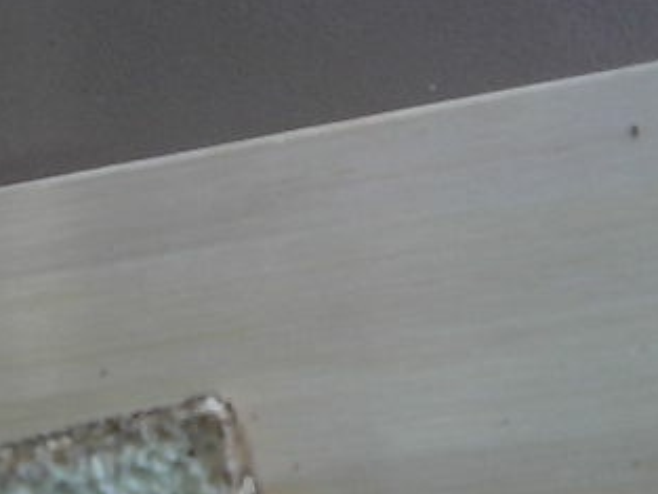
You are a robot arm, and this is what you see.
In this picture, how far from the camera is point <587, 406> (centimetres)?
15.8
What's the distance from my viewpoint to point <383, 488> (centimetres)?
15.9
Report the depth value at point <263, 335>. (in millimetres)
160
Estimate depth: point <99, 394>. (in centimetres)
16.2
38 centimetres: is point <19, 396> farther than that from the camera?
no
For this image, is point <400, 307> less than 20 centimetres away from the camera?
yes
